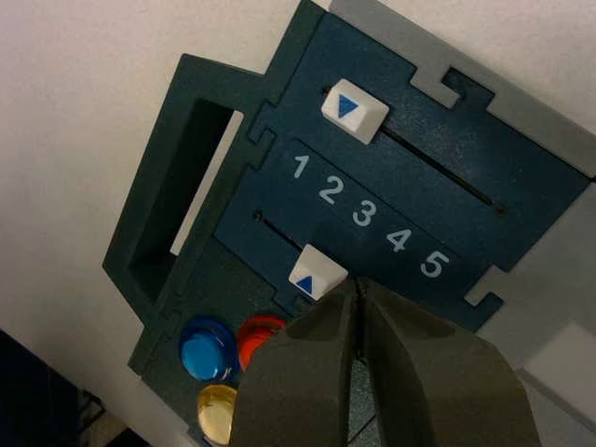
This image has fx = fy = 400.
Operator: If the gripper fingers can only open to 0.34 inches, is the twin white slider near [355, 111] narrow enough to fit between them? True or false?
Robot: False.
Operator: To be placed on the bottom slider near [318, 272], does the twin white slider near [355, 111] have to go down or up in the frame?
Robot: Down.
